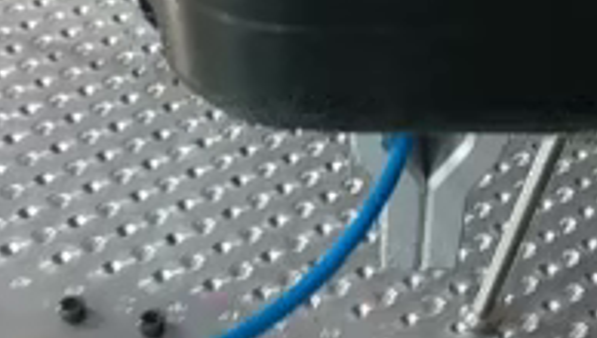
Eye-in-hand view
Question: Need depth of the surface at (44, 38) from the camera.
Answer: approx. 0.474m

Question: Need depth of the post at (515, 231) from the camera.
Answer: approx. 0.342m

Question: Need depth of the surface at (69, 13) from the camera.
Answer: approx. 0.490m

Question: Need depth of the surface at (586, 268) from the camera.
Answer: approx. 0.406m

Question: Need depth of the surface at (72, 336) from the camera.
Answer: approx. 0.351m

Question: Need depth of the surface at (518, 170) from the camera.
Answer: approx. 0.446m

